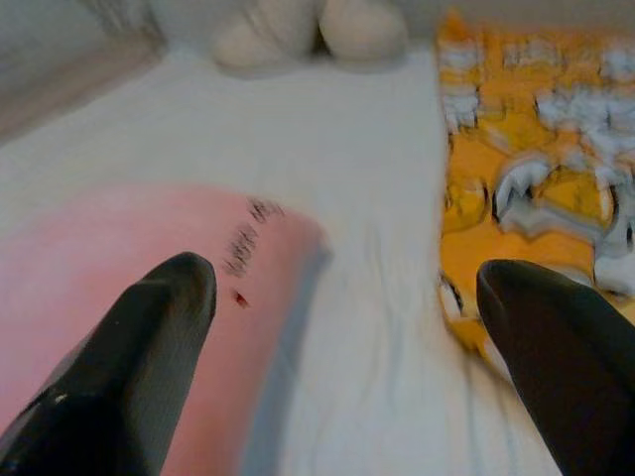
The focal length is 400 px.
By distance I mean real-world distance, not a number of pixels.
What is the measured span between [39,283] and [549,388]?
27.4cm

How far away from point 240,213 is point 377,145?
35.2cm

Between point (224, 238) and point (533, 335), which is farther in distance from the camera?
point (224, 238)

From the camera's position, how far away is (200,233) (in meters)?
0.294

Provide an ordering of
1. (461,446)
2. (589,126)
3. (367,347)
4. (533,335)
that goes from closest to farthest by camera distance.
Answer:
(533,335) → (461,446) → (367,347) → (589,126)

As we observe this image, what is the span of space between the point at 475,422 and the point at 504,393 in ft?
0.105

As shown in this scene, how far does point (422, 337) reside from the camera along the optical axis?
0.338 m

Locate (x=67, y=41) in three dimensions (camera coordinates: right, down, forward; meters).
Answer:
(-0.559, -0.440, 0.909)

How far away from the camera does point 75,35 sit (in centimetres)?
92.6

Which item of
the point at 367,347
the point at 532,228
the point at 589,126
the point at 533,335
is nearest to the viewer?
the point at 533,335

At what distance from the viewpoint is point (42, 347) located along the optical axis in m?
0.211

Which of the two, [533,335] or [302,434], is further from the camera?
[302,434]

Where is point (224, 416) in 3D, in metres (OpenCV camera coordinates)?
(-0.050, 0.099, 0.219)

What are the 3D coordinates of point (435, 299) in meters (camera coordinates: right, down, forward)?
(0.109, 0.059, 0.368)

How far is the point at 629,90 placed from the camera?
684mm

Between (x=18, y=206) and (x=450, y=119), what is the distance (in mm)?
656

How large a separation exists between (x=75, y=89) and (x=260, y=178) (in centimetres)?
61.7

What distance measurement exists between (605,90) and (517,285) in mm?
806

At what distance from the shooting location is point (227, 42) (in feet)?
3.098

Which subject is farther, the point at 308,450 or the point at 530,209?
the point at 530,209

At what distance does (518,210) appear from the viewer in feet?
1.428

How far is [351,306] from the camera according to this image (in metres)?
0.372

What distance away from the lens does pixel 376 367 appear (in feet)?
1.052
